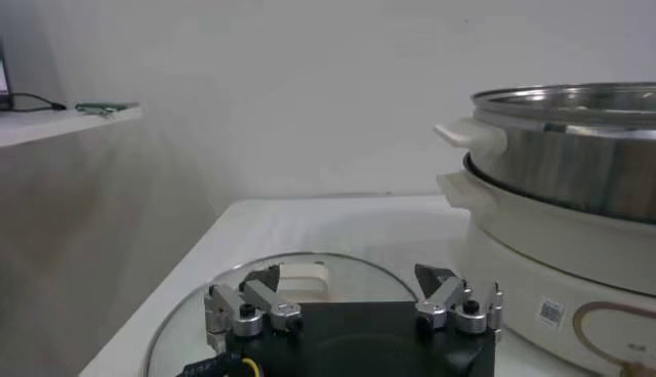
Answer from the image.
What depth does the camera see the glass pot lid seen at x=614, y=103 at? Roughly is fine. 409 mm
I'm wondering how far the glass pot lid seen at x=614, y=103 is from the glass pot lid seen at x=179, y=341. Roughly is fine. 571 mm
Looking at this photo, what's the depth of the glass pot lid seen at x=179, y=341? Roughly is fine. 343 mm
